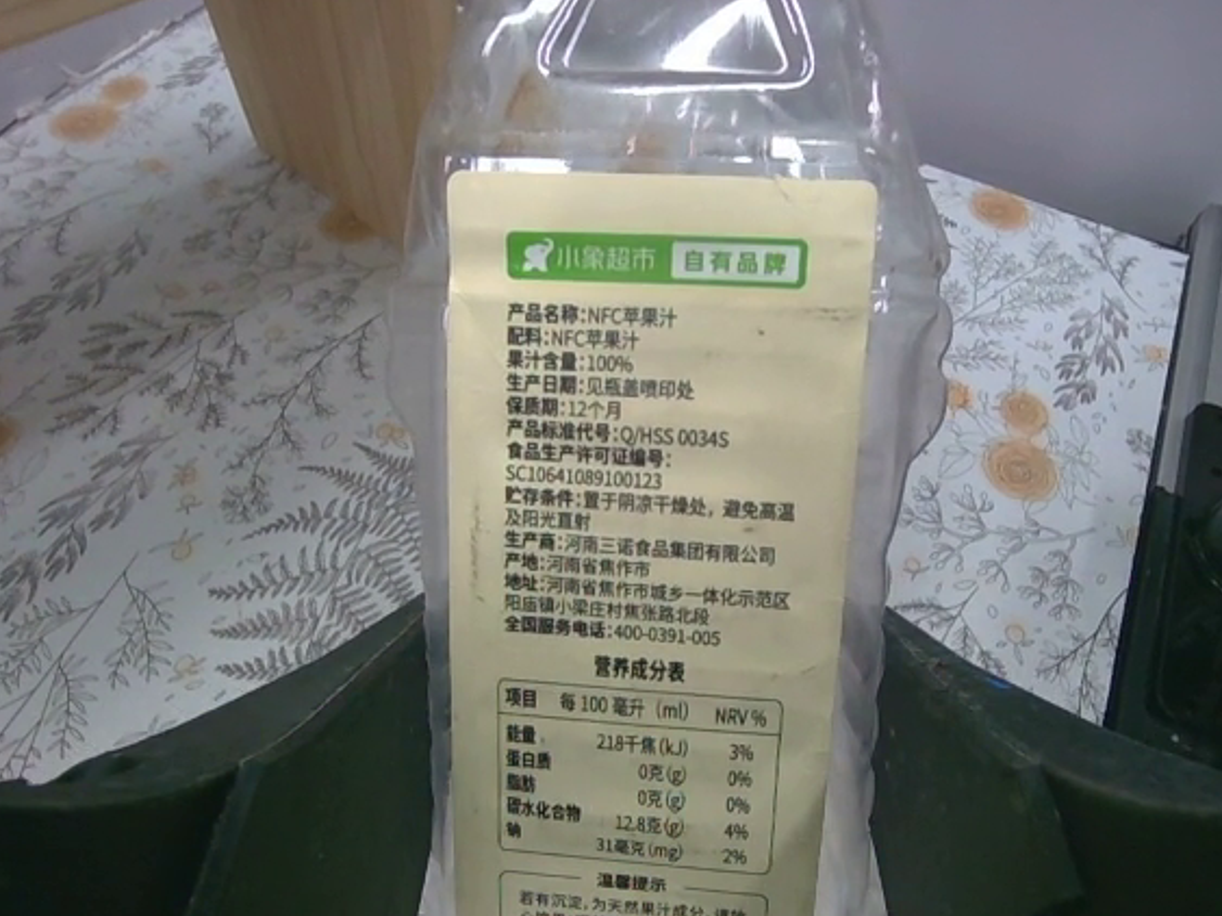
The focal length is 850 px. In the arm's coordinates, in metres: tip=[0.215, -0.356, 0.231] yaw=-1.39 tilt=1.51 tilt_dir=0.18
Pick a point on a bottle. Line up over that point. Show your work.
Bottle: at (680, 83)
Where the gripper would land: (652, 612)
Offset right in the picture: about -0.003 m
Offset up in the picture: about 0.033 m
Picture right, in the arm's axes = (cos(yaw), sin(yaw)) = (cos(-1.39), sin(-1.39)) = (0.180, -0.984)
Picture up, in the arm's axes = (-sin(yaw), cos(yaw)) = (0.984, 0.180)
Move = offset right * picture right + offset up * picture up = -0.003 * (0.180, -0.984) + 0.033 * (0.984, 0.180) = (0.032, 0.009) m
Target = tip + move = (0.215, -0.356) + (0.032, 0.009) = (0.247, -0.347) m
Distance to move = sqrt(0.032^2 + 0.009^2) = 0.033 m
Lined up before the move (within 0.02 m)? 0.033 >= 0.02, so no
